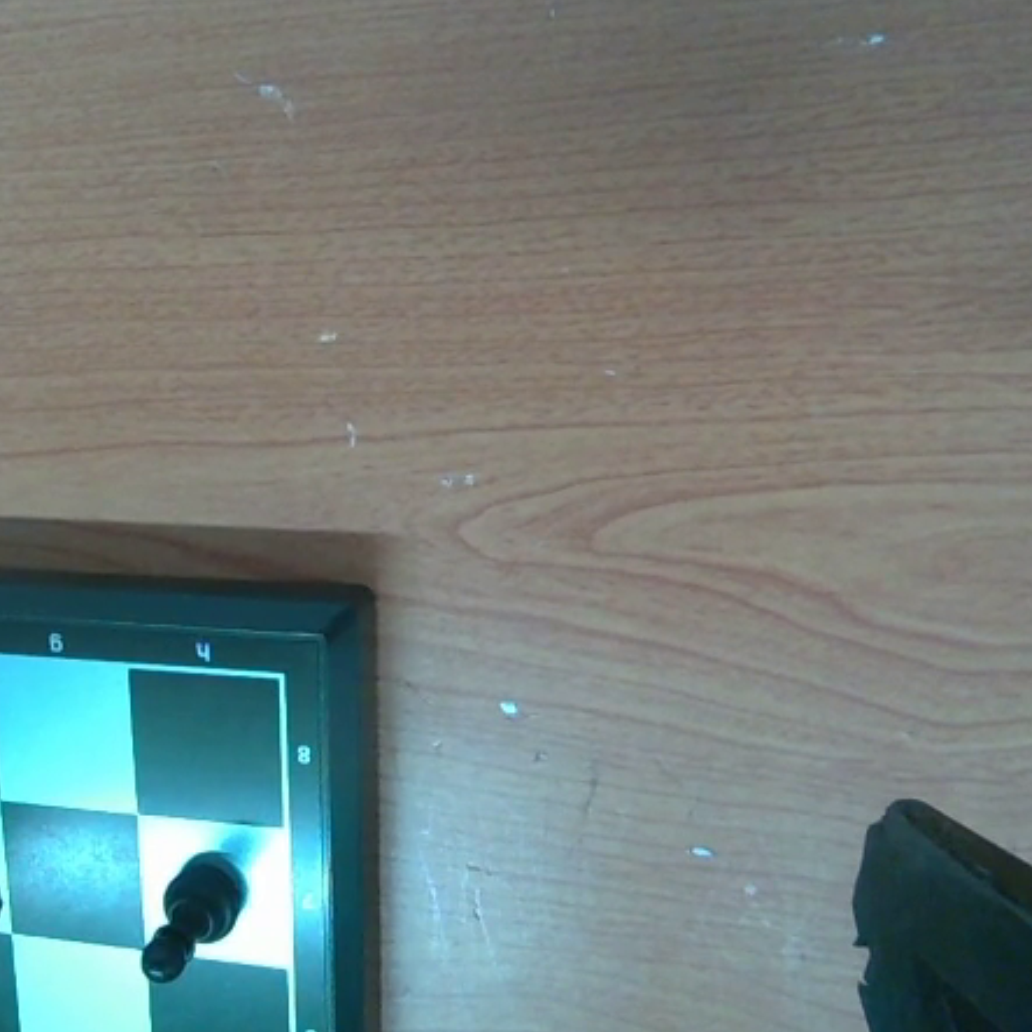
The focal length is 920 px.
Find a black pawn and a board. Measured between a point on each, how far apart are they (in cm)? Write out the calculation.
Black pawn: at (210, 891), depth ≈ 18.2 cm
Board: at (131, 727), depth ≈ 18.3 cm
Difference across the image ≈ 3.6 cm
Depth difference = 18.3 - 18.2 = 0.1 cm
Total distance = sqrt(difference across the image^2 + depth difference^2) = sqrt(3.6^2 + 0.1^2) = 3.6 cm
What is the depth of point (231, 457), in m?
0.187
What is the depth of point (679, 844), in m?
0.183
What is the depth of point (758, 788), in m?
0.178
